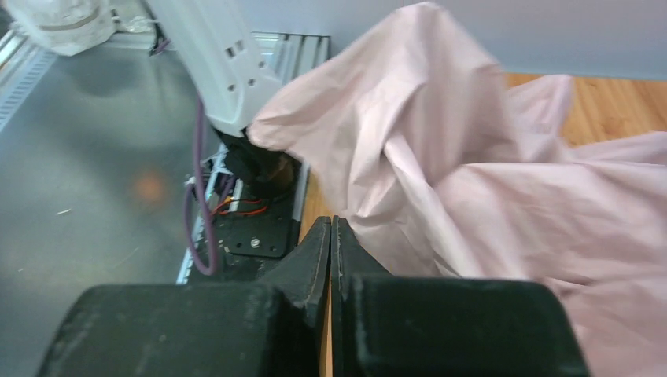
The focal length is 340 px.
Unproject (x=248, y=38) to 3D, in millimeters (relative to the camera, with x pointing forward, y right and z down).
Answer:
(264, -64, -117)

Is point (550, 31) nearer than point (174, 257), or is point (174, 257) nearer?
point (174, 257)

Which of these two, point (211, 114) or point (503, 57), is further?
point (503, 57)

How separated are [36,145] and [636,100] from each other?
0.900 meters

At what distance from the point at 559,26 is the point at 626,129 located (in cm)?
18.8

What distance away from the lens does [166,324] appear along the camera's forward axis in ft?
0.122

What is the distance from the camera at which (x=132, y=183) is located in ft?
1.479

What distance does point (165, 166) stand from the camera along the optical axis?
18.33 inches

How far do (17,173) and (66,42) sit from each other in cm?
24.7

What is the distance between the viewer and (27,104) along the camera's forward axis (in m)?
0.526

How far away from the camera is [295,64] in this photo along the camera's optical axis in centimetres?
56.7

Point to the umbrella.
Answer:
[472, 173]

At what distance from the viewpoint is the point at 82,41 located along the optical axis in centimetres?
56.9

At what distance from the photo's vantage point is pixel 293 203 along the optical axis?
427mm

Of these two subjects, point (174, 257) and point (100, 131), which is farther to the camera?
point (100, 131)

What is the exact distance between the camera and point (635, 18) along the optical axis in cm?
50.5

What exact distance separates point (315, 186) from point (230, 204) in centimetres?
11.1

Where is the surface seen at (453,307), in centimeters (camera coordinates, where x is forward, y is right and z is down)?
(3.8, 1.4, 1.4)
